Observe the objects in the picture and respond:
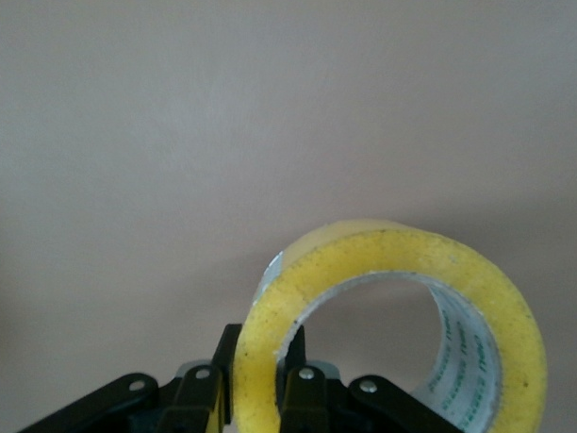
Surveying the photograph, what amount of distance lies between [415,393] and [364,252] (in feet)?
0.341

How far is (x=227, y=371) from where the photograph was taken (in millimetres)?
127

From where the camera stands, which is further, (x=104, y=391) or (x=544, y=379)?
(x=544, y=379)

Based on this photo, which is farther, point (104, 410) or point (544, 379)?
point (544, 379)

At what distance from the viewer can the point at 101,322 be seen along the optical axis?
0.940ft

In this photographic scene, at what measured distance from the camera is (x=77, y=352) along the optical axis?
0.958ft

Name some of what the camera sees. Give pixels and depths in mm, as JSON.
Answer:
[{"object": "roll", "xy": [390, 265], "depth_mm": 131}]

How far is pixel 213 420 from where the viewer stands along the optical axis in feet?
0.331

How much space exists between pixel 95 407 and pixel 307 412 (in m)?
0.059

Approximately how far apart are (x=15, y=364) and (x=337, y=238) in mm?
317

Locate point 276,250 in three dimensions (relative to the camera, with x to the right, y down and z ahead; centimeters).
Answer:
(-0.8, 2.4, 26.1)

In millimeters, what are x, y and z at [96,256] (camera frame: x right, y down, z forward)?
(-149, 31, 282)

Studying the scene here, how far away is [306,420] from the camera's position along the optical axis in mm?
90

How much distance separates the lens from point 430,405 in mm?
170

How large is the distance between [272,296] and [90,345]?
22.9 cm

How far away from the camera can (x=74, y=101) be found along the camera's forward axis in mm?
268

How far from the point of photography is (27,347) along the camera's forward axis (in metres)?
0.297

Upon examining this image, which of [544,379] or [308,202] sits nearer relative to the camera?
[544,379]
